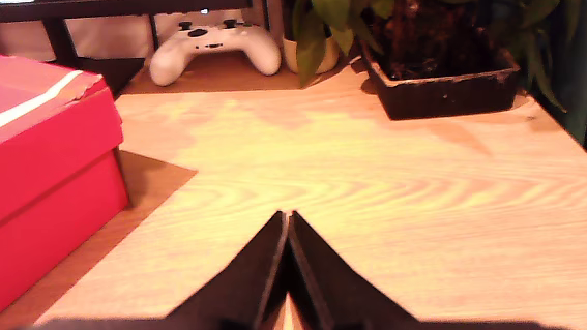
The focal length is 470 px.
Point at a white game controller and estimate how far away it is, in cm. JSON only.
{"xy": [173, 56], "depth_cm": 56.6}
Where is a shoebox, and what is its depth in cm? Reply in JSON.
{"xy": [32, 180], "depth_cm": 28.7}
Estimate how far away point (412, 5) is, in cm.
47.2
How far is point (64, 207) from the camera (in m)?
0.319
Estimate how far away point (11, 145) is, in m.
0.271
